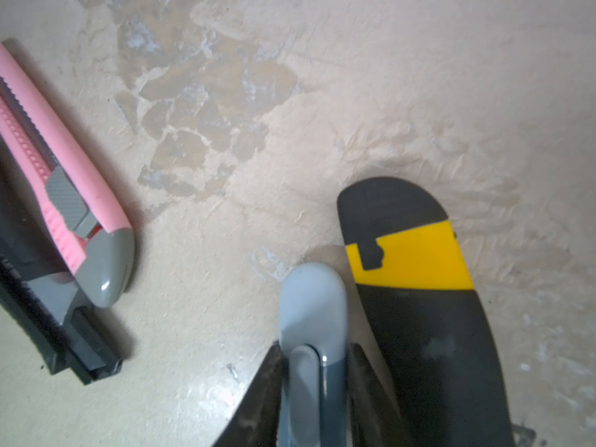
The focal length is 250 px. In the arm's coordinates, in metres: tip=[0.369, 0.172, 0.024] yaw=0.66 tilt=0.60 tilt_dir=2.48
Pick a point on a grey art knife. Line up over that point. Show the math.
Grey art knife: pixel (313, 305)
Going straight down, the gripper lands at: (317, 364)
Offset right in the image ≈ 0.001 m
Offset up in the image ≈ 0.022 m
Image right, in the arm's axes = (cos(yaw), sin(yaw)) = (cos(0.66), sin(0.66)) = (0.790, 0.613)
Image up, in the arm's axes = (-sin(yaw), cos(yaw)) = (-0.613, 0.790)
Move = offset right × image right + offset up × image up = 0.001 × (0.790, 0.613) + 0.022 × (-0.613, 0.790) = (-0.013, 0.018) m
Goal = tip + move = (0.369, 0.172) + (-0.013, 0.018) = (0.356, 0.190) m
Length of the move = √((-0.013)² + 0.018²) = 0.022 m
Lined up to begin with (within 0.02 m)? 0.022 ≥ 0.02, so no
